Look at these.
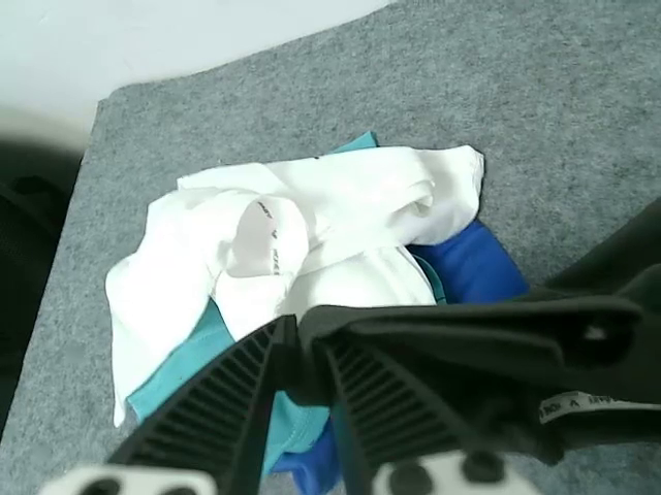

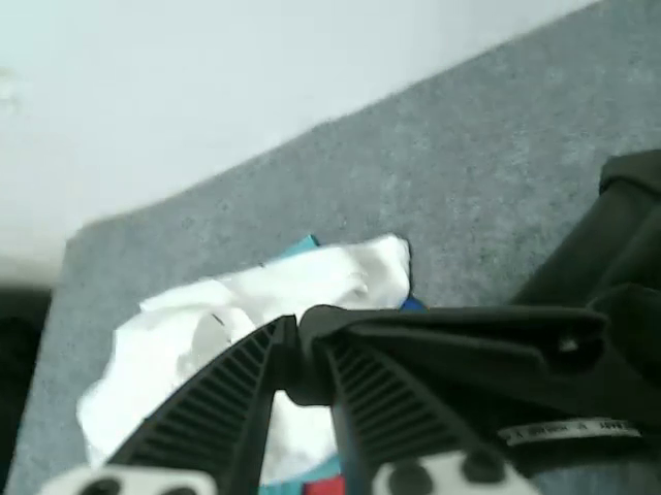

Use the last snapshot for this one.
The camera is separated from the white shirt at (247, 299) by 338 millimetres.
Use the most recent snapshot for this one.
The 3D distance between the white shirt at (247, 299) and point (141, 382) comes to 88 millimetres.
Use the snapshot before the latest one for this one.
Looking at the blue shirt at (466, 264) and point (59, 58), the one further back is point (59, 58).
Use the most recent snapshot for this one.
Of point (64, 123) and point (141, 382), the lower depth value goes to point (141, 382).
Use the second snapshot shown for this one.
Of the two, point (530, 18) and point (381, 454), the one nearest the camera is point (381, 454).
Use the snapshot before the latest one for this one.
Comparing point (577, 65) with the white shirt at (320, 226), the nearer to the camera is the white shirt at (320, 226).
